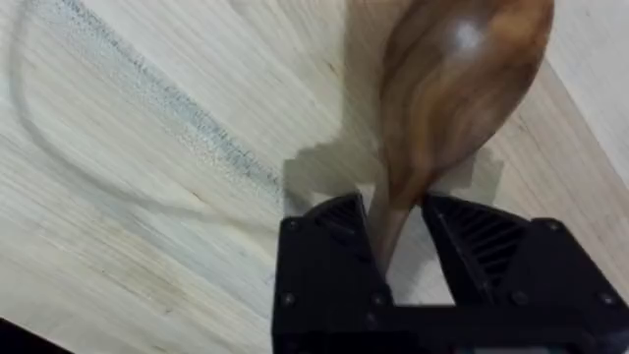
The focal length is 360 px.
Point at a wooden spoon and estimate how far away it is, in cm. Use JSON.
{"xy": [464, 55], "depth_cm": 14.5}
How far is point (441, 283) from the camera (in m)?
0.237
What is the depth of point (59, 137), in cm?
18.8
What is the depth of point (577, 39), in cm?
16.7
